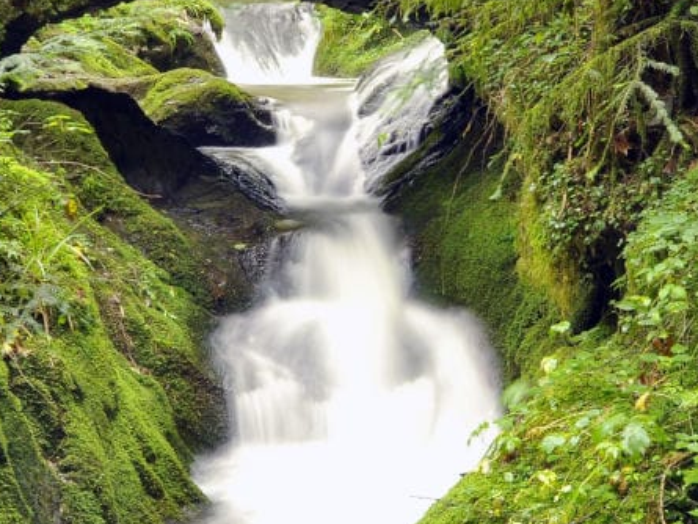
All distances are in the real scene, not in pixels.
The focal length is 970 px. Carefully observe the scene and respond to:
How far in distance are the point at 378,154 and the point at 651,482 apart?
24.2 ft

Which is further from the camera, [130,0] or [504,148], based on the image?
[130,0]

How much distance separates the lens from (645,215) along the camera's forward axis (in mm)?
4864

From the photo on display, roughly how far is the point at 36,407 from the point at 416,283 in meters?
4.22

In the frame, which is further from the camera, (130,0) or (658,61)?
(130,0)

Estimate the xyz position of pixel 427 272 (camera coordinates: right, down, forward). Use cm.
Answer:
(69, 9, 871)

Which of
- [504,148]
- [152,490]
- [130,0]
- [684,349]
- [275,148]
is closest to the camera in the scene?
[684,349]

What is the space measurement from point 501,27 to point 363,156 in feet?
16.4

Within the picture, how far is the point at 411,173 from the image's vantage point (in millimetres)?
9931

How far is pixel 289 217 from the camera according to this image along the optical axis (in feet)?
32.3

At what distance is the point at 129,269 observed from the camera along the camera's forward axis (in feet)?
25.0

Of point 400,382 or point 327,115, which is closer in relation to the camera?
point 400,382

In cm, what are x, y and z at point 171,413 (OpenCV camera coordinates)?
(-124, 105, 671)

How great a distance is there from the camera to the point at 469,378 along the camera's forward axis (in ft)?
24.5

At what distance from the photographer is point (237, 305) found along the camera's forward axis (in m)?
8.46

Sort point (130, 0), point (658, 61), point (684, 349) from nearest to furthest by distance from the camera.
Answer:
1. point (684, 349)
2. point (658, 61)
3. point (130, 0)

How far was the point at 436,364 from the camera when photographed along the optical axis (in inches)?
304

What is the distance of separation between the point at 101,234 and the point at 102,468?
272 cm

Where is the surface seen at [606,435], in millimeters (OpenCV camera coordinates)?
(942, 635, 3645)

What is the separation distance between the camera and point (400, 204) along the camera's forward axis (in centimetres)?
970

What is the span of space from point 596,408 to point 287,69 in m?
14.1

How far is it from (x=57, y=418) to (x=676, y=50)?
3.87m

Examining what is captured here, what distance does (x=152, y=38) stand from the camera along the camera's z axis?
44.4 ft
